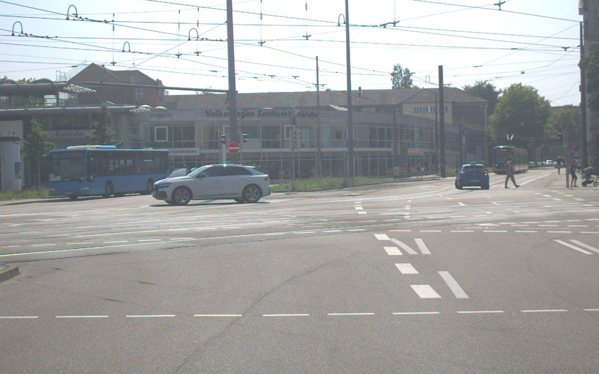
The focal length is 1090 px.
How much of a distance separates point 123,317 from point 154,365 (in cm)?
283

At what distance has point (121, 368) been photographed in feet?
27.6

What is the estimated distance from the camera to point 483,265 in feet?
56.5

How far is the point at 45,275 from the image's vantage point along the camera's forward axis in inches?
607

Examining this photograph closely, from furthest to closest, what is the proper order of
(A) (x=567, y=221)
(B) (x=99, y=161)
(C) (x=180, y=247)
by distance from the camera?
(B) (x=99, y=161)
(A) (x=567, y=221)
(C) (x=180, y=247)

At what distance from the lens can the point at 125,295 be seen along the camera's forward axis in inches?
522

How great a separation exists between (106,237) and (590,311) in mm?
13645

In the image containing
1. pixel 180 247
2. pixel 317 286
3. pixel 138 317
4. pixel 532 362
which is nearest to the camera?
pixel 532 362

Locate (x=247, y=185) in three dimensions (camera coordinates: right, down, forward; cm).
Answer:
(-218, -5, 4571)

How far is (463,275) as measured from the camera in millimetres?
15758

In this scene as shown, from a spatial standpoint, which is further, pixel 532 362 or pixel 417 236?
pixel 417 236

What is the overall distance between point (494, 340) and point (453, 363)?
4.56 ft

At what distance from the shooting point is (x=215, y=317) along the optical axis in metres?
11.4

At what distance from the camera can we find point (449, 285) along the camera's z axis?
47.4ft

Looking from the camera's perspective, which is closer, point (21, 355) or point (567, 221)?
point (21, 355)

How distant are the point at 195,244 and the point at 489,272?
6718mm

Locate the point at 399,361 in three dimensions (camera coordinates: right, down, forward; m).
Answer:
(0.80, 1.39, 8.74)

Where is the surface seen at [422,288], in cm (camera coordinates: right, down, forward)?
(159, 131, 1416)

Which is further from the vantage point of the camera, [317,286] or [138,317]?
[317,286]

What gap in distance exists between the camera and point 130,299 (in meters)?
12.8

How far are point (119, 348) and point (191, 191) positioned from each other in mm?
35705

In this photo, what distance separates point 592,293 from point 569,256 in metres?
5.09

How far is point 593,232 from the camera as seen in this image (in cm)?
2372
